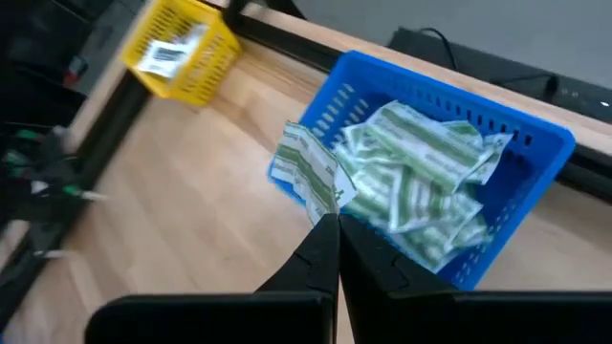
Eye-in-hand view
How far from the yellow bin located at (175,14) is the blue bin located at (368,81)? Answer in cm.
roughly 33.3 cm

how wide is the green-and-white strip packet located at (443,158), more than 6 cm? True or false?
False

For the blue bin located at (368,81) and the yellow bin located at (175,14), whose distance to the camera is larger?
The yellow bin, by depth.

